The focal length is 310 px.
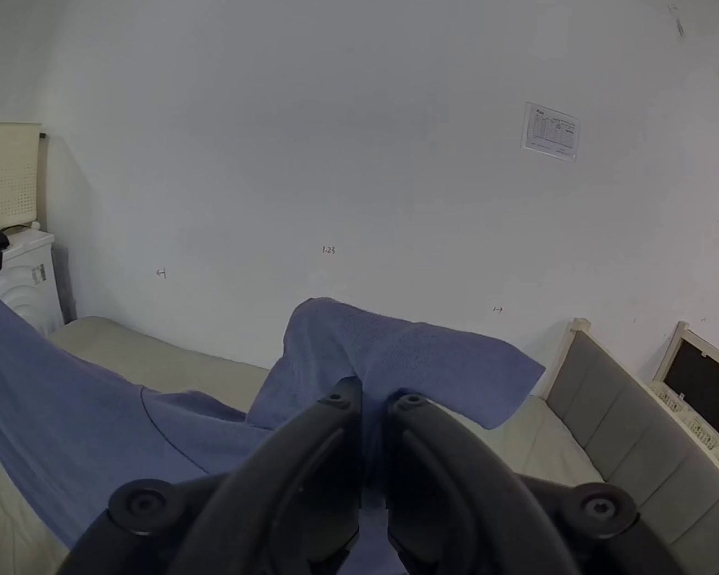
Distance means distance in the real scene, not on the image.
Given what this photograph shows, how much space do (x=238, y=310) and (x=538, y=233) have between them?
1076mm

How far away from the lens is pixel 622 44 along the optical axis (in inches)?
24.83

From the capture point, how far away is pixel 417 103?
2.661 feet

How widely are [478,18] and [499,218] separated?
0.673 meters

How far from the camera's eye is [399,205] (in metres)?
0.923

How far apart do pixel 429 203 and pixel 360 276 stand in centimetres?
31.9

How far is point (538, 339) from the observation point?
41.89 inches

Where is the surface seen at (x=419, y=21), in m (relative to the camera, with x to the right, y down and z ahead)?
(0.175, -0.812, 0.708)

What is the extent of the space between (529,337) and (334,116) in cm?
103.4

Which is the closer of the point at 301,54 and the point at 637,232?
the point at 301,54

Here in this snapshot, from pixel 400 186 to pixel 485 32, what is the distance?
59.7 cm

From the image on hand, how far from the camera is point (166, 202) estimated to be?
95.7 cm

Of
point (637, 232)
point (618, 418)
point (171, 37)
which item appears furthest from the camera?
point (637, 232)

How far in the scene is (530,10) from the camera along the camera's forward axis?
0.647 meters

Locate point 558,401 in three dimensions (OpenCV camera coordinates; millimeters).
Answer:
(724, 447, 967)

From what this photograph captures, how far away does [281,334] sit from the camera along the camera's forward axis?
1085mm

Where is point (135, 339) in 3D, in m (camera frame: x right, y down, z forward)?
(-0.894, 0.235, 1.050)

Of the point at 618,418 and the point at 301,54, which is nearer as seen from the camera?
the point at 618,418

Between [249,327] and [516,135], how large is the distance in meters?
1.119

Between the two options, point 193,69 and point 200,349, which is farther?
point 200,349

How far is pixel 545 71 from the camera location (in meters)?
0.730

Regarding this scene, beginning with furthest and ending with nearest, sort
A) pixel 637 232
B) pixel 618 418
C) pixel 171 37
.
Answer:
pixel 637 232
pixel 171 37
pixel 618 418

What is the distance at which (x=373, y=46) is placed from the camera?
2.468 ft
